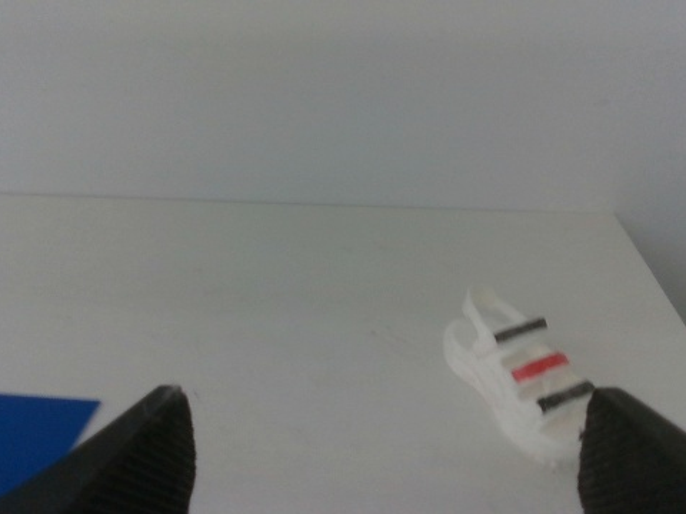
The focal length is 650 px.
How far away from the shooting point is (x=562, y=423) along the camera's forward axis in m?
0.356

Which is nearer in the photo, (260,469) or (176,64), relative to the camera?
(260,469)

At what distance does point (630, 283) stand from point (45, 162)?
56.8cm

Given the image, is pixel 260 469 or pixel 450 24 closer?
pixel 260 469

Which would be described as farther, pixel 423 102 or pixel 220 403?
pixel 423 102

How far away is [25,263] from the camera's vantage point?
529 mm

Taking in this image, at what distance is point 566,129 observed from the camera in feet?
1.982

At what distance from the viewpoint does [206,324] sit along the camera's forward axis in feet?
1.545

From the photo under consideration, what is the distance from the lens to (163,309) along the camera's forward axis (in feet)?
1.599

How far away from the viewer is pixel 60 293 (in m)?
0.499

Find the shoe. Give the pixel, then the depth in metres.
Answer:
(518, 374), 0.369 metres

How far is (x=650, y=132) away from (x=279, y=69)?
0.350 m

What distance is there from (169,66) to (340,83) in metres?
0.160

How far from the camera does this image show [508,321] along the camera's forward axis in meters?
0.434

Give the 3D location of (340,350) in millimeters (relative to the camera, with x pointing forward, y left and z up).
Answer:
(448, 1, -65)

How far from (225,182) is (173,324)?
227 millimetres

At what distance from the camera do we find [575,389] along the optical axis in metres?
0.363

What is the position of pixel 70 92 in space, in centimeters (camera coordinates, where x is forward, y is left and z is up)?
(62.7, 26.0, 15.8)
